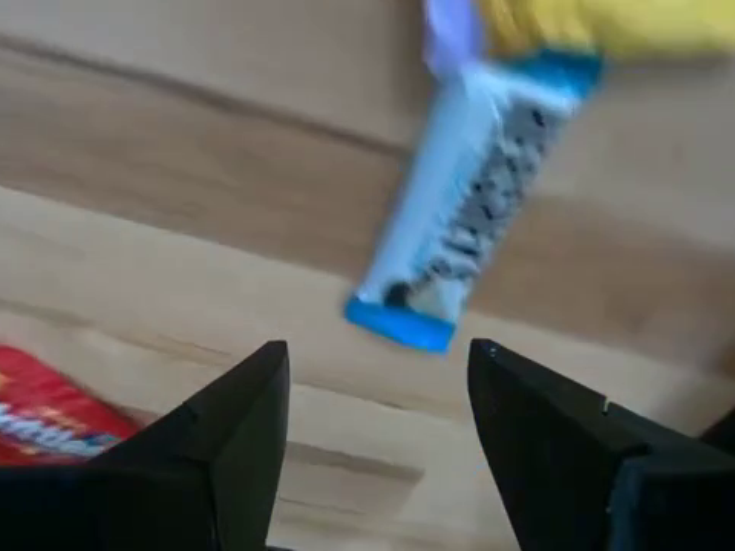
**What is the lateral distance, with direction, from the gripper tips to the yellow packet at (620, 23)?
(A) left by 45 millimeters
(B) right by 45 millimeters**
(B) right by 45 millimeters

**Move the end effector until it points at the blue-and-white bar at (475, 215) — how far in each direction, sideways and vertical?
(A) right by 24 millimeters / up by 26 millimeters
(B) left by 24 millimeters / down by 26 millimeters
(C) left by 24 millimeters / up by 26 millimeters
(D) right by 24 millimeters / down by 26 millimeters**
(A) right by 24 millimeters / up by 26 millimeters

**Where along the depth axis is the red packet at (8, 414), counting from the camera?
(A) 543 millimeters
(B) 311 millimeters
(C) 947 millimeters
(D) 178 millimeters**
(D) 178 millimeters

